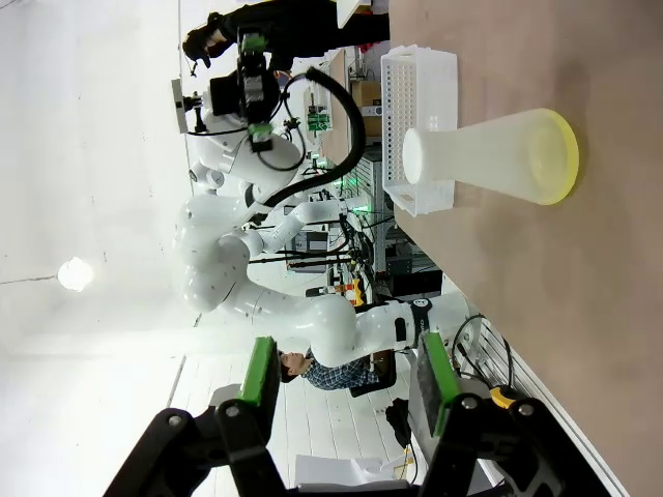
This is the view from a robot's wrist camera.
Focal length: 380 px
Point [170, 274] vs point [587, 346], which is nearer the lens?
point [587, 346]
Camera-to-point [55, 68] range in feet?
roughly 12.0 ft
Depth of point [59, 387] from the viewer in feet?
roughly 10.1 ft
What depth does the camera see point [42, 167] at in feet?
roughly 13.3 ft
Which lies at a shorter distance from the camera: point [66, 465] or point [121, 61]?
point [66, 465]
